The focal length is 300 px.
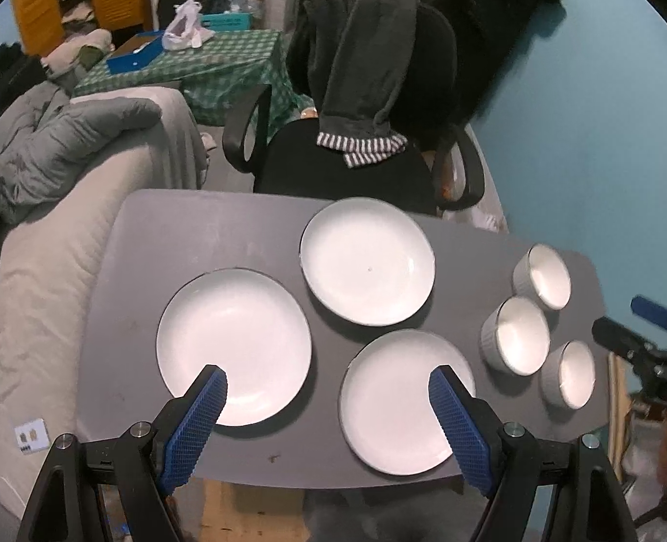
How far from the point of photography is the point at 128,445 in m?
0.06

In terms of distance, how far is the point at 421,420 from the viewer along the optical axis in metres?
0.33

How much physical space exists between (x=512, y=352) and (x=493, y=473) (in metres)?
0.37

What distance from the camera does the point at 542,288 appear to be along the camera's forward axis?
1.341ft

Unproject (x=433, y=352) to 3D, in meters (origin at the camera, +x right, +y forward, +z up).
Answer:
(0.123, 0.348, -0.100)

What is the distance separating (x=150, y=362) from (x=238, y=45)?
5.048 feet

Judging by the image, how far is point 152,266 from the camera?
0.36 m

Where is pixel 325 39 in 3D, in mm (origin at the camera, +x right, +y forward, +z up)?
(-19, 593, 584)

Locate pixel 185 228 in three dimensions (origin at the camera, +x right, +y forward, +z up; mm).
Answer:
(-209, 388, 62)

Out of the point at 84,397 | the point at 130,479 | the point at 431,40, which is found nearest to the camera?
the point at 130,479

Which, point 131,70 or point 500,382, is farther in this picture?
point 131,70

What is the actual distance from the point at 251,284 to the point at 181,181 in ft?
3.00

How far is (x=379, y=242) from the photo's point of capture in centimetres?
39.7

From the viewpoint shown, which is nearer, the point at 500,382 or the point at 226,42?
the point at 500,382

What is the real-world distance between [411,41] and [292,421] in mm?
843

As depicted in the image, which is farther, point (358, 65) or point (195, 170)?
point (195, 170)

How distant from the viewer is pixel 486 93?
34.17 inches

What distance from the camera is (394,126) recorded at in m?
0.83

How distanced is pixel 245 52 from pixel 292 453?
156.6 cm

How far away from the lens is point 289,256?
15.60 inches

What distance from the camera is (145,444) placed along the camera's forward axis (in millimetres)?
62

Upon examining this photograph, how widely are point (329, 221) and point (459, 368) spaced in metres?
0.25

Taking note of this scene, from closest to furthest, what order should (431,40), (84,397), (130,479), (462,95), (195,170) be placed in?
(130,479) → (84,397) → (431,40) → (462,95) → (195,170)
